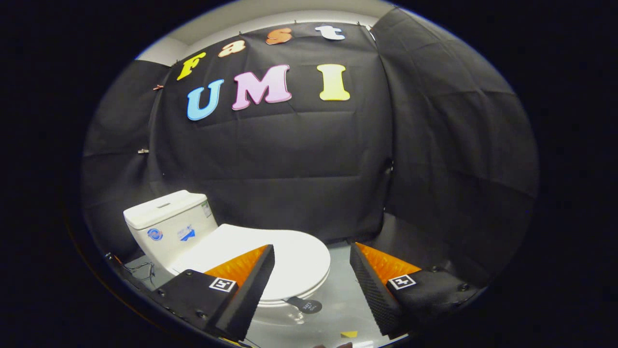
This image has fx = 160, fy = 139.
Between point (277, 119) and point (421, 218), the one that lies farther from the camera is point (277, 119).
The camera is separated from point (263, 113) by 31.9 inches.
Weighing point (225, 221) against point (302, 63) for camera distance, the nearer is point (302, 63).
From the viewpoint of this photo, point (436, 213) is 21.2 inches away.
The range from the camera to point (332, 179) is 35.3 inches.
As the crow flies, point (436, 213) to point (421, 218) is 4.8 inches.
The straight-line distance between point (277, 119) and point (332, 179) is 19.9 inches.
